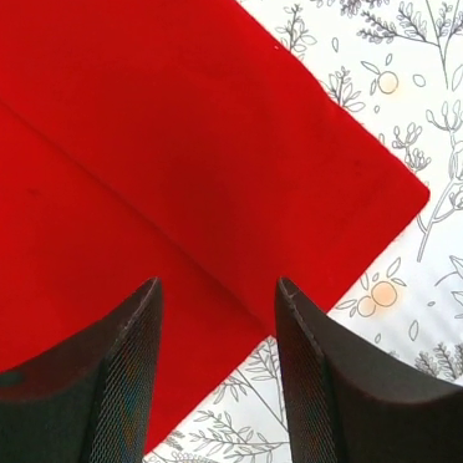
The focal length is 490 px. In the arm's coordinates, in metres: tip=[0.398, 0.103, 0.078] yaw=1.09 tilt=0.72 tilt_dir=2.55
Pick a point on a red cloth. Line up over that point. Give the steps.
Red cloth: pixel (65, 123)
Spot straight below the gripper: (205, 247)
Error right in the image: about -0.056 m
Error up in the image: about 0.052 m
Image right, in the arm's axes = (cos(yaw), sin(yaw)) = (cos(1.09), sin(1.09)) = (0.462, 0.887)
Image up, in the arm's axes = (-sin(yaw), cos(yaw)) = (-0.887, 0.462)
Move = error right * image right + error up * image up = -0.056 * (0.462, 0.887) + 0.052 * (-0.887, 0.462) = (-0.072, -0.026) m
New position = tip + move = (0.398, 0.103) + (-0.072, -0.026) = (0.326, 0.077) m
Length of the move = sqrt((-0.072)^2 + (-0.026)^2) = 0.077 m
Lined up before moving (within 0.02 m)? 0.077 >= 0.02, so no
